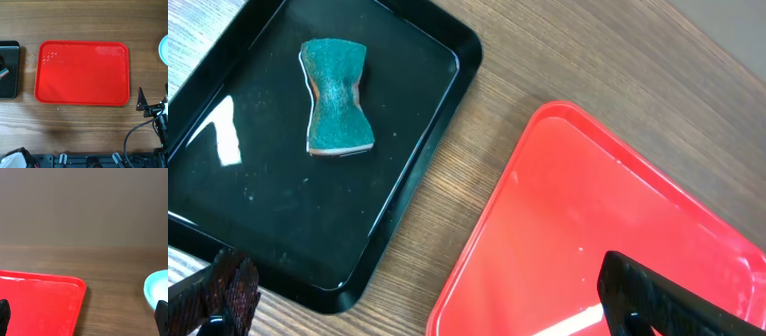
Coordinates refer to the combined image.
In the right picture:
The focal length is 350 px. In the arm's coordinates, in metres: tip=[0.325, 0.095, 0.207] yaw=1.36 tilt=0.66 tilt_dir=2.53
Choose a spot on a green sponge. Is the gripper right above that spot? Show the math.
Green sponge: pixel (338, 97)
Where the gripper would land: (352, 220)
Gap right in the image ~ -0.017 m
Gap up in the image ~ 0.101 m
Image right, in the arm's axes = (cos(yaw), sin(yaw)) = (cos(1.36), sin(1.36)) = (0.209, 0.978)
Image up, in the arm's axes = (-sin(yaw), cos(yaw)) = (-0.978, 0.209)
Move = gap right * image right + gap up * image up = -0.017 * (0.209, 0.978) + 0.101 * (-0.978, 0.209) = (-0.102, 0.004) m
Target = tip + move = (0.325, 0.095) + (-0.102, 0.004) = (0.223, 0.099) m
Length of the move = sqrt((-0.102)**2 + 0.004**2) = 0.102 m
Lined up (within 0.02 m)? 0.102 >= 0.02, so no
